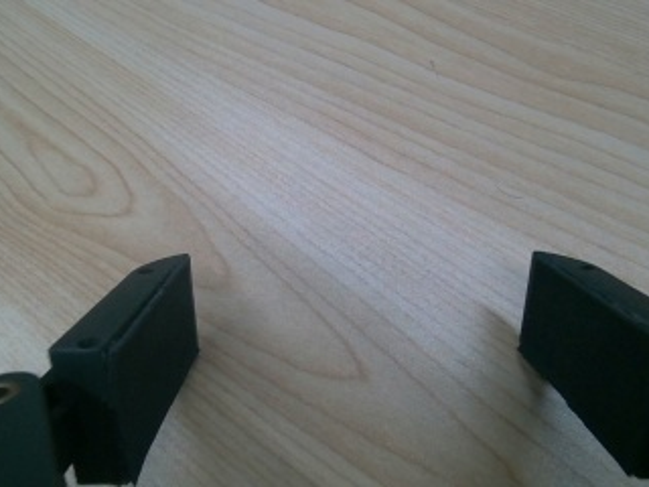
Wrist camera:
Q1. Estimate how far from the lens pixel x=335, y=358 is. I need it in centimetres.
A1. 10

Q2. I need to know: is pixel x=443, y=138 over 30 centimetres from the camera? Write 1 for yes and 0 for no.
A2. 0

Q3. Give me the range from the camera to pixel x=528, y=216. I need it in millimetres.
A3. 120

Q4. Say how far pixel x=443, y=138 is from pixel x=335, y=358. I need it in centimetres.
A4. 7

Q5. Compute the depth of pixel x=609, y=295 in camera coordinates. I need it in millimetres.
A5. 68

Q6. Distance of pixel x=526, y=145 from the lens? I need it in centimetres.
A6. 13

